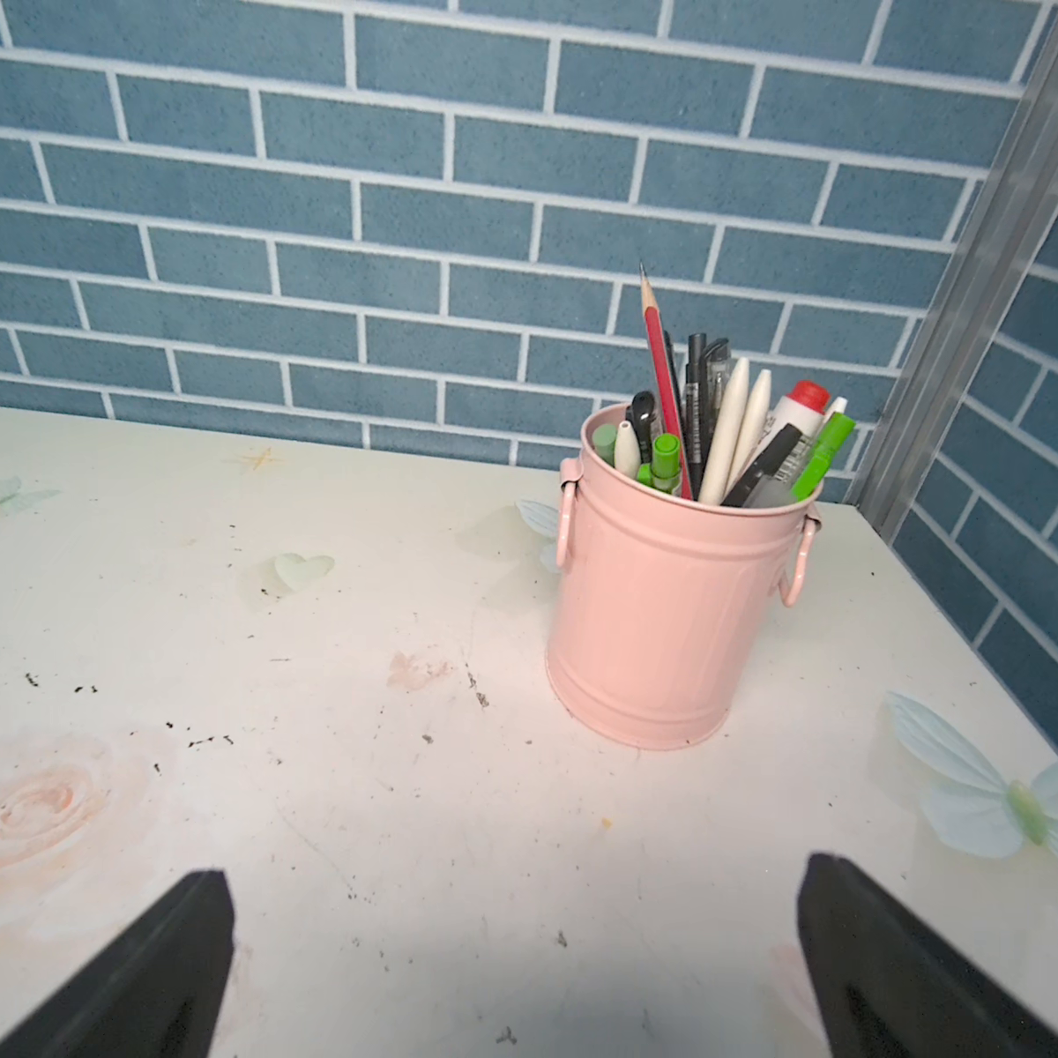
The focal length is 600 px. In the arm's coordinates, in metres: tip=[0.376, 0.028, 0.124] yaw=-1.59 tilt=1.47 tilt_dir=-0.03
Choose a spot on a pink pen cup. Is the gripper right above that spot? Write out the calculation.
Pink pen cup: at (672, 567)
Going straight down, the gripper lands: below the picture
Gap right in the picture ≈ 0.065 m
Gap up in the picture ≈ 0.133 m
Picture right, in the arm's axes = (cos(yaw), sin(yaw)) = (cos(-1.59), sin(-1.59)) = (-0.019, -1.000)
Picture up, in the arm's axes = (-sin(yaw), cos(yaw)) = (1.000, -0.019)
Move = gap right × picture right + gap up × picture up = 0.065 × (-0.019, -1.000) + 0.133 × (1.000, -0.019) = (0.132, -0.068) m
Target = tip + move = (0.376, 0.028) + (0.132, -0.068) = (0.508, -0.040) m
Length of the move = √(0.132² + (-0.068)²) = 0.148 m
Lined up (within 0.02 m)? 0.148 ≥ 0.02, so no
